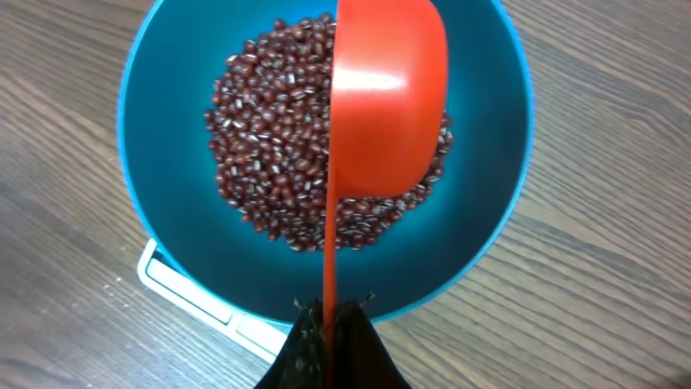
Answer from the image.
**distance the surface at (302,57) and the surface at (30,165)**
22.8 cm

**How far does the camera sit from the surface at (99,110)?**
25.4 cm

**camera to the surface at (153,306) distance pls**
24.9 cm

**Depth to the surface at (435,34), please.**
10.0 cm

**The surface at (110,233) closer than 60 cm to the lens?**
Yes

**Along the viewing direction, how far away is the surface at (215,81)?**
18.7 cm

